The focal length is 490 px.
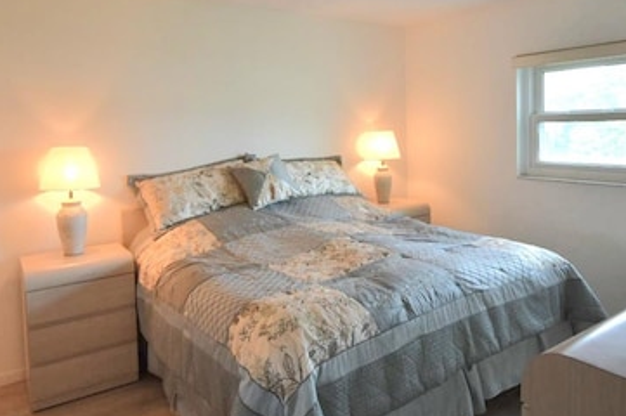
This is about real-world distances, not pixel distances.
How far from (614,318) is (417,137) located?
136 inches

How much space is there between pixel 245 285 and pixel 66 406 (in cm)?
124

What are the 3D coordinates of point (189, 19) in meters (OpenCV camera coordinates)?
(-0.82, -1.26, 3.18)

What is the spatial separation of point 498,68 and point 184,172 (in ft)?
7.77

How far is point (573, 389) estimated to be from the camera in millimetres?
757

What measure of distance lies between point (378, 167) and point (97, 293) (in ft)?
7.79

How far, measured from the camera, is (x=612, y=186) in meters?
3.03

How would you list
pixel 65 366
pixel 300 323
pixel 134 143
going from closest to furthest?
1. pixel 300 323
2. pixel 65 366
3. pixel 134 143

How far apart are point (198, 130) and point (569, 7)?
258 cm

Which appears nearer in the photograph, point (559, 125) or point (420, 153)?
point (559, 125)

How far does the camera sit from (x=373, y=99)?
413 cm

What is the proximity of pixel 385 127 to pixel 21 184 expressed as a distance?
2.74m

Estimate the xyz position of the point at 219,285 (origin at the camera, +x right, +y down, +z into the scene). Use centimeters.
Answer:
(-39, 31, 210)

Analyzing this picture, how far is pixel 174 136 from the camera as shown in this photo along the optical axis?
3.21m

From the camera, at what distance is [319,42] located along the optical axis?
3.78 m

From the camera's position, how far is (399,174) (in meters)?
4.36

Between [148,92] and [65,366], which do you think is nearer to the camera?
[65,366]

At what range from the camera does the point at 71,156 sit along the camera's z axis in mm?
2650

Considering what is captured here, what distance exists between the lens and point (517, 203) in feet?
11.7

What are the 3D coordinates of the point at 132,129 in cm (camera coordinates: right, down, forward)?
(-112, -50, 306)

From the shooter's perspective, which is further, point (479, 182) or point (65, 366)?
point (479, 182)

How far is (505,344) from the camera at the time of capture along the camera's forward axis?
2139 millimetres

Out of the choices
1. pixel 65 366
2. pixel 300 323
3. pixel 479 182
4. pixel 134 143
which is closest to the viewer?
pixel 300 323
